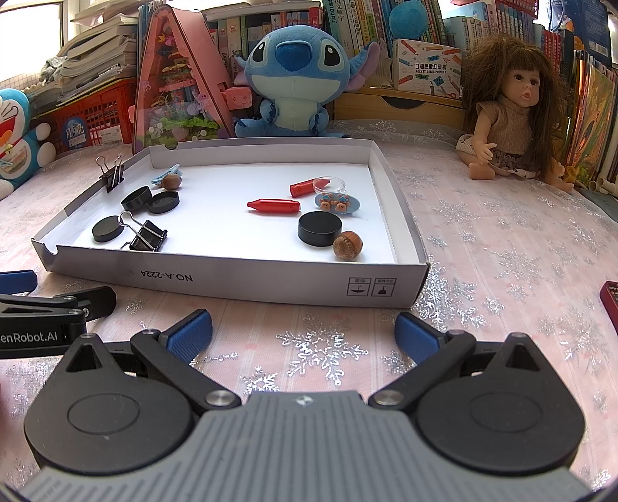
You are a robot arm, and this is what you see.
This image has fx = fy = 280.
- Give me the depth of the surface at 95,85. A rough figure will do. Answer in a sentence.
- Looking through the camera, the surface at 95,85 is about 15in away.
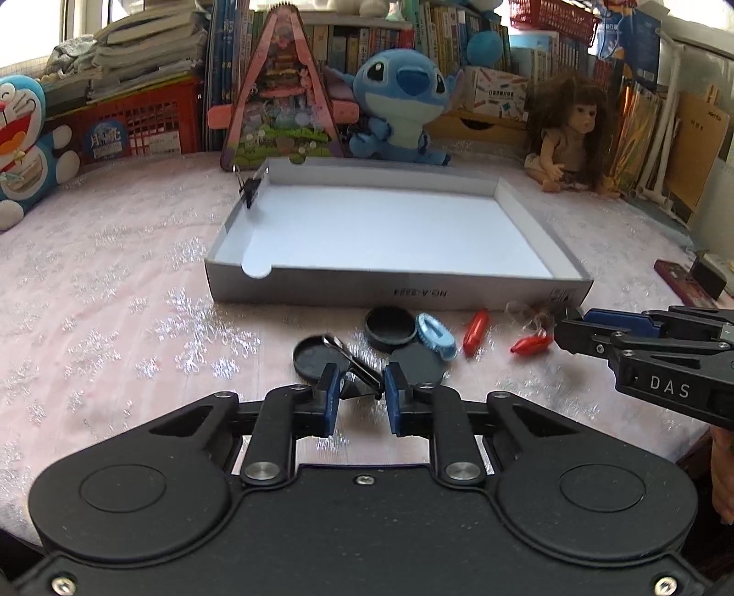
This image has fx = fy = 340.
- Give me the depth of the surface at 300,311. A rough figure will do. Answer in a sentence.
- Looking through the camera, the surface at 300,311 is about 9in away.
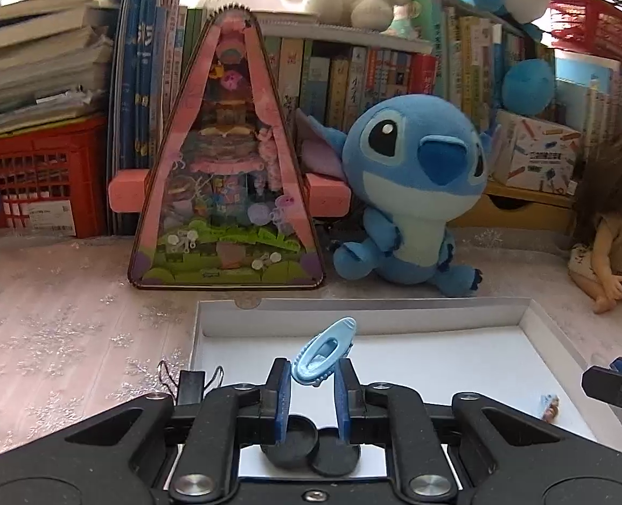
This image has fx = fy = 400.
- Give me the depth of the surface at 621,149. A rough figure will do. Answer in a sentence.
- Looking through the camera, the surface at 621,149 is about 15in away.
